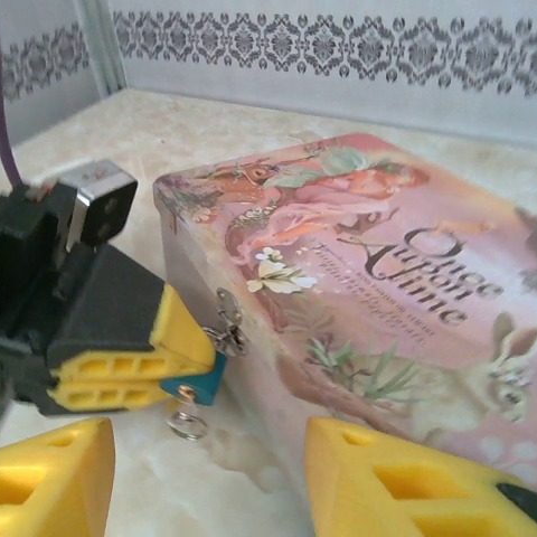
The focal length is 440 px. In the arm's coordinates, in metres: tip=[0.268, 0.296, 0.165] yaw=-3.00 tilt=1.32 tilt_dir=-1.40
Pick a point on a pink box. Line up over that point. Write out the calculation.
Pink box: pixel (387, 279)
Spot straight below the gripper: (233, 531)
Error right in the image ≈ 0.076 m
Error up in the image ≈ 0.102 m
Image right, in the arm's axes = (cos(yaw), sin(yaw)) = (cos(-3.00), sin(-3.00)) = (-0.990, -0.141)
Image up, in the arm's axes = (-sin(yaw), cos(yaw)) = (0.141, -0.990)
Move = error right × image right + error up × image up = 0.076 × (-0.990, -0.141) + 0.102 × (0.141, -0.990) = (-0.061, -0.112) m
New position = tip + move = (0.268, 0.296) + (-0.061, -0.112) = (0.207, 0.184) m
Length of the move = √((-0.061)² + (-0.112)²) = 0.128 m
Lined up before the move (within 0.02 m)? 0.128 ≥ 0.02, so no
